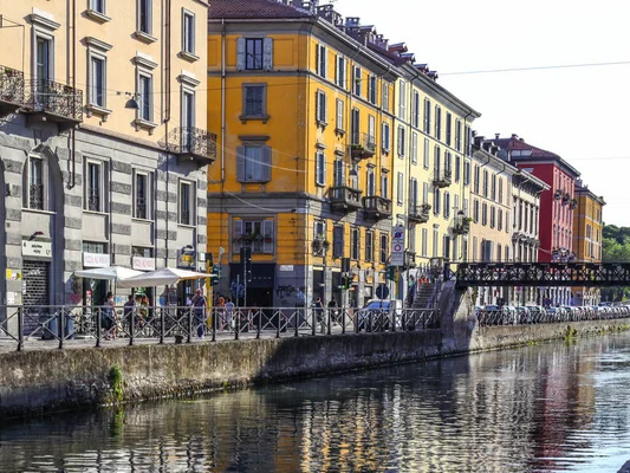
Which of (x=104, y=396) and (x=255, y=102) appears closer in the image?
(x=104, y=396)

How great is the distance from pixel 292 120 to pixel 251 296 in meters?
8.89

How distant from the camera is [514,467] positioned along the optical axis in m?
19.9

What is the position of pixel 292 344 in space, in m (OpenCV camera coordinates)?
(-0.68, 3.27, 36.50)

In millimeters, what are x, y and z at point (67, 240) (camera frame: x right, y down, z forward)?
(-7674, 128, 37527)

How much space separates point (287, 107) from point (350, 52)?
7.68m

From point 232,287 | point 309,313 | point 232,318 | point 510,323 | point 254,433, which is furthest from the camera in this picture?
point 510,323

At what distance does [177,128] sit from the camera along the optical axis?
45.0 m

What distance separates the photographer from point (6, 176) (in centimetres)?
3466

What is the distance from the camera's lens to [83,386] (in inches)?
1038

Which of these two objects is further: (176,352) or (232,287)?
(232,287)

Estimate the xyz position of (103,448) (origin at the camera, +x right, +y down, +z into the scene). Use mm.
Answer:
(-3722, 3732, 21247)

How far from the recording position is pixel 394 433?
2439 cm

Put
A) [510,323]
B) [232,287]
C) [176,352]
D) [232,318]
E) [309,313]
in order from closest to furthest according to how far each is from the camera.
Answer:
[176,352], [232,318], [309,313], [232,287], [510,323]

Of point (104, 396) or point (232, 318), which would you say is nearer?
point (104, 396)

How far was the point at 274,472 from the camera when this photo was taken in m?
19.0

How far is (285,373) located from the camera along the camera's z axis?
3591cm

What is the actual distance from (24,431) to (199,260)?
24328mm

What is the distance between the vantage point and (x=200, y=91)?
1851 inches

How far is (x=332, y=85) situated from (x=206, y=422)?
39593 millimetres

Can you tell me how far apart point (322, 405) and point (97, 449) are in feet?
31.4

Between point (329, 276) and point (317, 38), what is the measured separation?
39.9 feet

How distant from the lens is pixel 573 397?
33.7 m
